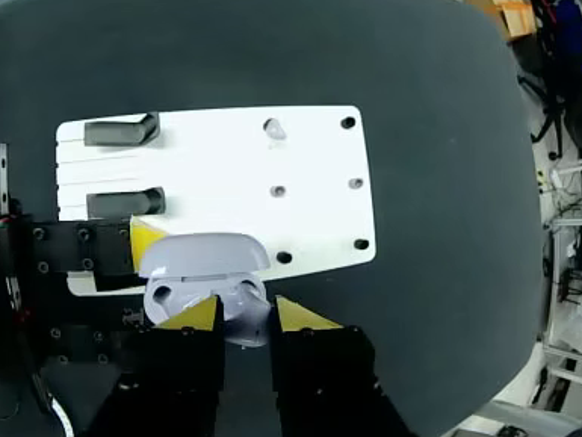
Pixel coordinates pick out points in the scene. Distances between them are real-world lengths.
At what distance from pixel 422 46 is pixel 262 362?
426 millimetres

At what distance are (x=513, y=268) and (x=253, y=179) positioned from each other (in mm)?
440

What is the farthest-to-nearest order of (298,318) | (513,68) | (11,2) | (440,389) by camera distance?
1. (513,68)
2. (440,389)
3. (11,2)
4. (298,318)

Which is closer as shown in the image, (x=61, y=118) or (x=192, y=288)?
(x=192, y=288)

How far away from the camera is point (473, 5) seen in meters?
1.41

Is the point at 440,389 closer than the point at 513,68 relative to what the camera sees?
Yes

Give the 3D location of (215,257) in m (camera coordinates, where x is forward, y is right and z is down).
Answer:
(0.114, -0.027, 0.015)

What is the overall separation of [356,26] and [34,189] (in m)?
0.39

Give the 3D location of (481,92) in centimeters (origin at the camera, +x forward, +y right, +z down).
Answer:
(39.3, 29.5, -17.5)

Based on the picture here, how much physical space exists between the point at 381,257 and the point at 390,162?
0.338 feet

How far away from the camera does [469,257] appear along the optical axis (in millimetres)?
383

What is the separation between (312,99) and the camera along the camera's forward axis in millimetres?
306

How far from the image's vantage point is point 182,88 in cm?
26.6

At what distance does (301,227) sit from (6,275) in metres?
0.24

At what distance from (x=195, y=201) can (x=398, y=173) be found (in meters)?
0.22

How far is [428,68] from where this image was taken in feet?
1.17

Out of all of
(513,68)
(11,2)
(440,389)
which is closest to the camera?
(11,2)

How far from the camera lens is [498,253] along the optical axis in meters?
0.41

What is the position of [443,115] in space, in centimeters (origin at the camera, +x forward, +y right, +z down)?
(36.3, 20.1, -12.5)

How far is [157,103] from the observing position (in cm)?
26.0

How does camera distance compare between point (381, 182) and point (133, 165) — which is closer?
point (133, 165)

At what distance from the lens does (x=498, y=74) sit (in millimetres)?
412

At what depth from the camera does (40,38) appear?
21.5 centimetres
